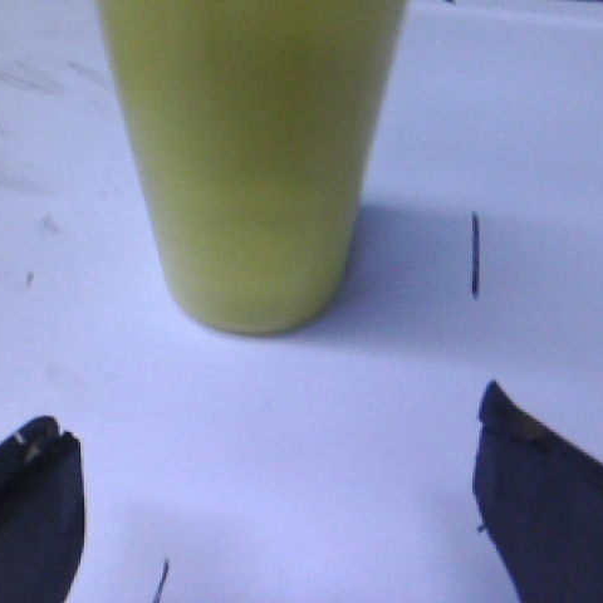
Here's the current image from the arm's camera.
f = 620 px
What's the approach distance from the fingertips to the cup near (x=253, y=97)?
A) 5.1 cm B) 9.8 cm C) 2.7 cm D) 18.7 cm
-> C
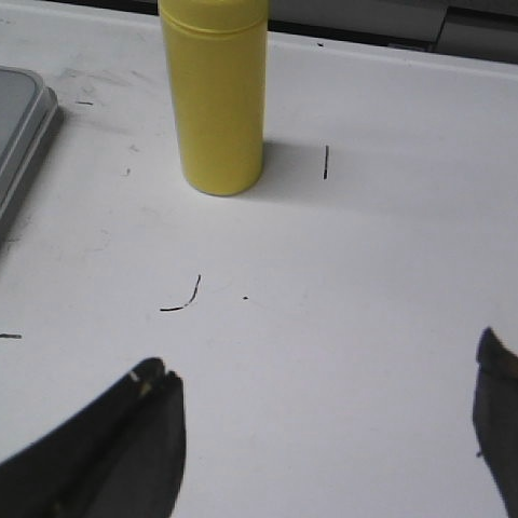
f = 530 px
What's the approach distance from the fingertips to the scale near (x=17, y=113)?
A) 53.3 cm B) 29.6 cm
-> B
